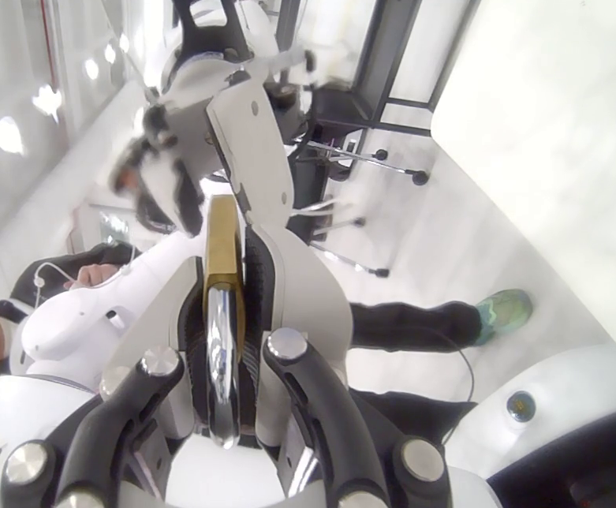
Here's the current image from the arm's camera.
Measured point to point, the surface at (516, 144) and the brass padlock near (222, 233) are 15.3 in apart.
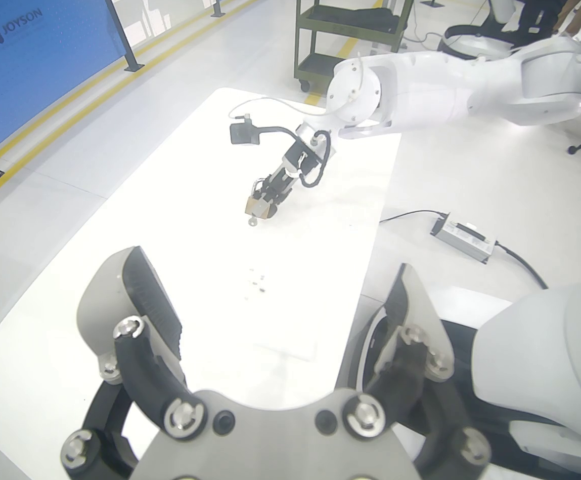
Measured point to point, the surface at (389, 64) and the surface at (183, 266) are 18.1 in apart.
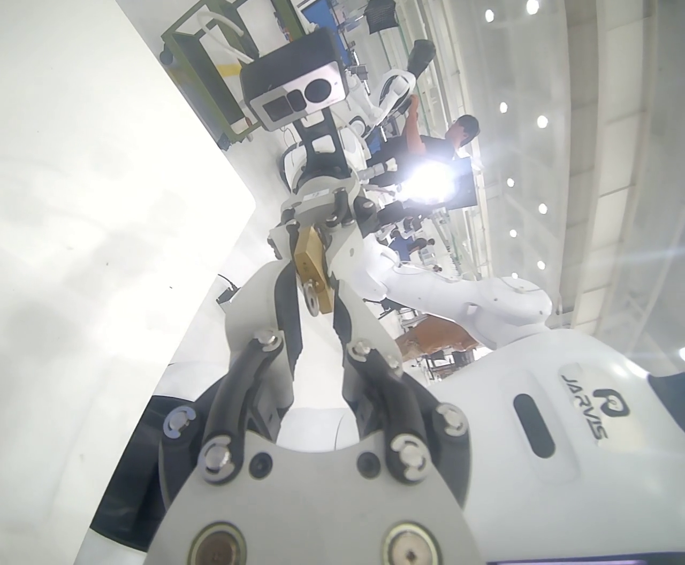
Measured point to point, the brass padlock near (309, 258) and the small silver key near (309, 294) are 0.8 in apart.
